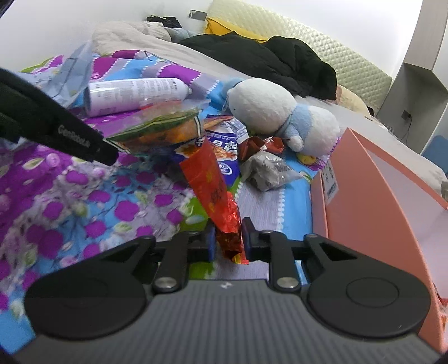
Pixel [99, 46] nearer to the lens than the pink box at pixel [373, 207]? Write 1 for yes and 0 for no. 0
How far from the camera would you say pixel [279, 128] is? About 37 cm
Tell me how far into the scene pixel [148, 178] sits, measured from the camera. About 23 cm
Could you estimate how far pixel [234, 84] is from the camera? About 42 cm
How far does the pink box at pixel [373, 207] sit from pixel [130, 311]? About 18 cm
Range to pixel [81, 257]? About 12 cm
